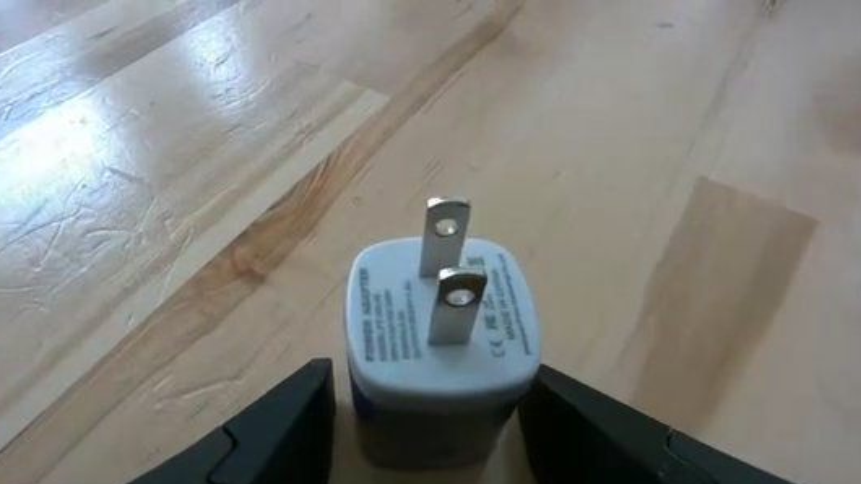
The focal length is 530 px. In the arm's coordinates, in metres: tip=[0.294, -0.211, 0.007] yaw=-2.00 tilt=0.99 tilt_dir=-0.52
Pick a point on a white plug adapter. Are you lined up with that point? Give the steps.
White plug adapter: pixel (439, 332)
Going straight down, the gripper lands at: (423, 388)
Gap right in the picture ≈ -0.006 m (as if seen from straight overhead; perspective puts the point's pixel right of the landing spot)
Gap up in the picture ≈ -0.011 m (as if seen from straight overhead; perspective puts the point's pixel above the landing spot)
Picture right, in the arm's axes = (cos(yaw), sin(yaw)) = (cos(-2.00), sin(-2.00)) = (-0.416, -0.909)
Picture up, in the arm's axes = (-sin(yaw), cos(yaw)) = (0.909, -0.416)
Move = gap right × picture right + gap up × picture up = -0.006 × (-0.416, -0.909) + (-0.011) × (0.909, -0.416) = (-0.008, 0.010) m
Goal = tip + move = (0.294, -0.211) + (-0.008, 0.010) = (0.286, -0.201) m
Distance to move = √((-0.008)² + 0.010²) = 0.013 m
Lined up (within 0.02 m)? 0.013 < 0.02, so yes
